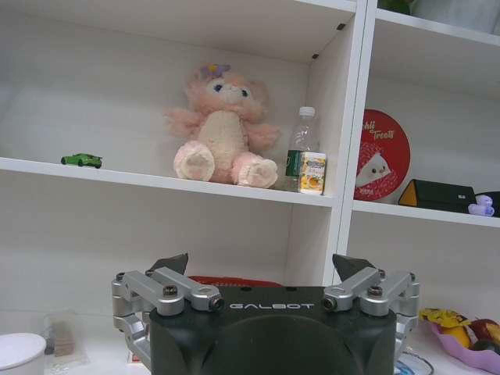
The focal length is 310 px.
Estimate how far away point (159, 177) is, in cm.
49.7
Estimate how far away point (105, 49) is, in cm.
70.2
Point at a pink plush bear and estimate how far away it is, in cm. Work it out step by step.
Position in the image: (224, 128)
Opposite edges: (167, 118), (278, 130)
Apparent size = √((278 − 167)² + (130 − 118)²) = 112 px
Real size ≈ 23.3 cm
Depth = focal length × real size / apparent size = 310 × 23.3 / 112 = 64.5 cm
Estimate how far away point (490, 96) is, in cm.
82.6
